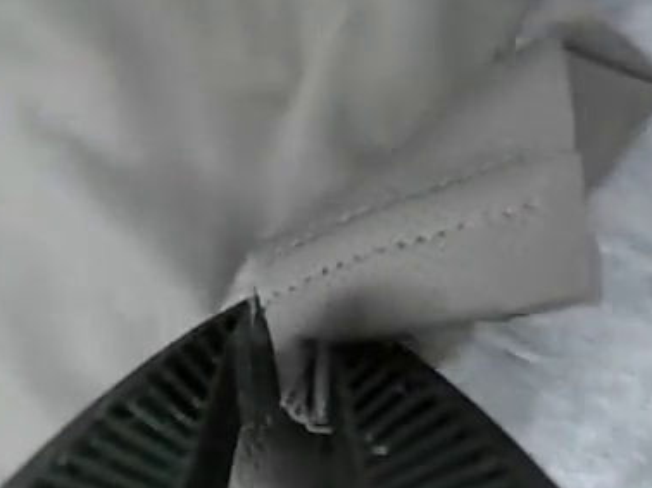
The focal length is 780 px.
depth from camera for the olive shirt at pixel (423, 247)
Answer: 4.9in.
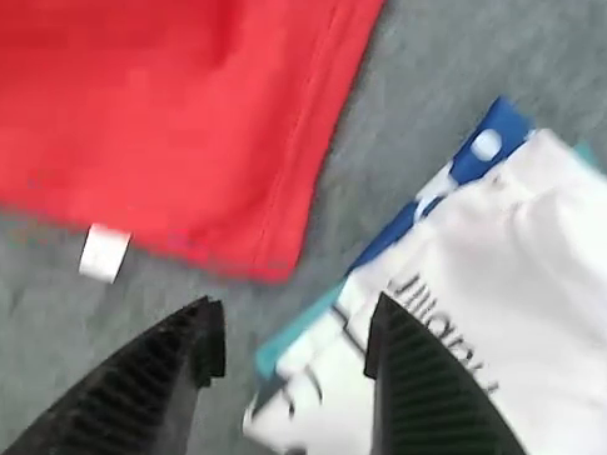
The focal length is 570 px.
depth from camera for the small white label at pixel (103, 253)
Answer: 8.7in.
